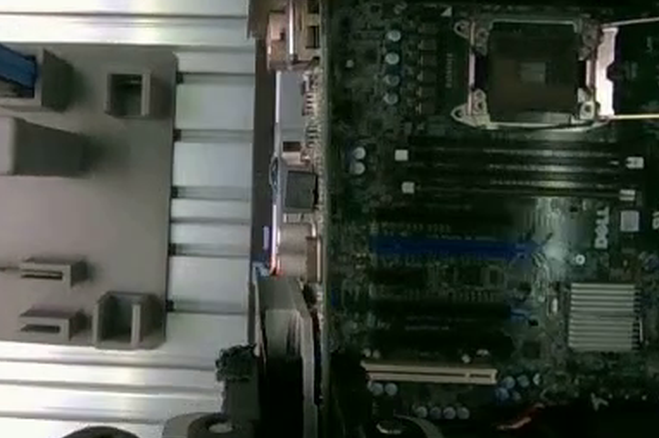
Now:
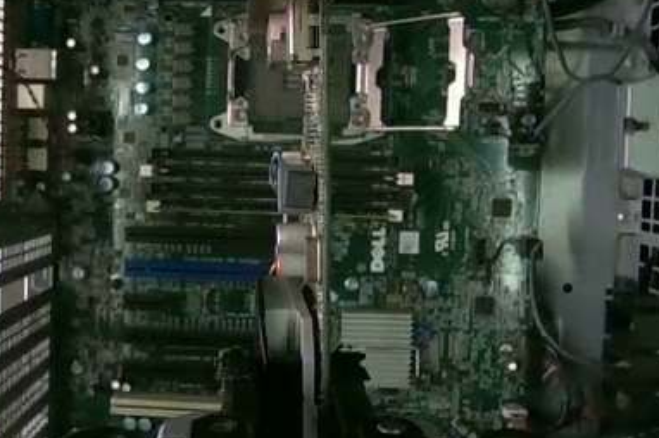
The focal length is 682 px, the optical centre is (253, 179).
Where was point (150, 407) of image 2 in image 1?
[395, 372]
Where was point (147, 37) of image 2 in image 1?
[397, 34]
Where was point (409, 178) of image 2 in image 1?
[639, 161]
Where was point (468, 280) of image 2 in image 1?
out of view
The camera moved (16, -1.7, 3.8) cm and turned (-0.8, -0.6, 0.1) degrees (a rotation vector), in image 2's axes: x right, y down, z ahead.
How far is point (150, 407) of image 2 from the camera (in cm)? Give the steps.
Same point in image 1: (395, 372)
Lens distortion: small
Without the rotation = (395, 372) rotated by (0.8, 0.6, -0.1) degrees = (402, 362)
Disparity in x = 402 - 150 = 252 px
Pixels from centre = 402 - 253 = 149 px
Depth = (focal length * move right - pixels from centre * move ahead) / disparity = (682 * 16 - 149 * 3.8) / 252 = (10912 - 566.2) / 252 = 10345.8 / 252 = 41.1 cm
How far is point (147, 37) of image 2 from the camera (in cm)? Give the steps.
Same point in image 1: (397, 34)
Lens distortion: small
Without the rotation = (397, 34) rotated by (0.8, 0.6, -0.1) degrees = (405, 23)
Disparity in x = 405 - 147 = 258 px
Pixels from centre = 405 - 253 = 152 px
Depth = (focal length * move right - pixels from centre * move ahead) / disparity = (682 * 16 - 152 * 3.8) / 258 = (10912 - 577.6) / 258 = 10334.4 / 258 = 40.1 cm
